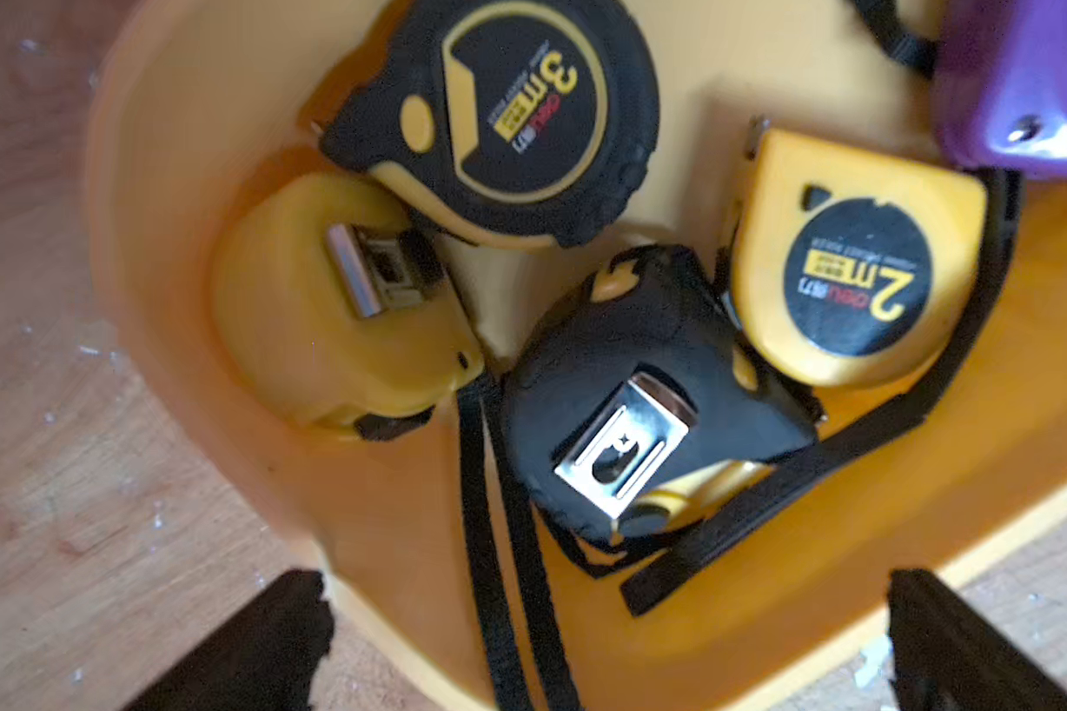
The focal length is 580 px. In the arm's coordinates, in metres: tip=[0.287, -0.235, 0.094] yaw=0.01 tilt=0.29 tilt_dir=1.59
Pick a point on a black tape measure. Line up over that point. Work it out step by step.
Black tape measure: pixel (505, 117)
Going straight down, the gripper lands at: (594, 479)
Offset right in the image ≈ -0.018 m
Offset up in the image ≈ 0.074 m
Image right, in the arm's axes = (cos(yaw), sin(yaw)) = (cos(0.01), sin(0.01)) = (1.000, 0.010)
Image up, in the arm's axes = (-sin(yaw), cos(yaw)) = (-0.010, 1.000)
Move = offset right × image right + offset up × image up = -0.018 × (1.000, 0.010) + 0.074 × (-0.010, 1.000) = (-0.019, 0.074) m
New position = tip + move = (0.287, -0.235) + (-0.019, 0.074) = (0.268, -0.161) m
Length of the move = √((-0.019)² + 0.074²) = 0.076 m
Lined up before moving (within 0.02 m)? 0.076 ≥ 0.02, so no
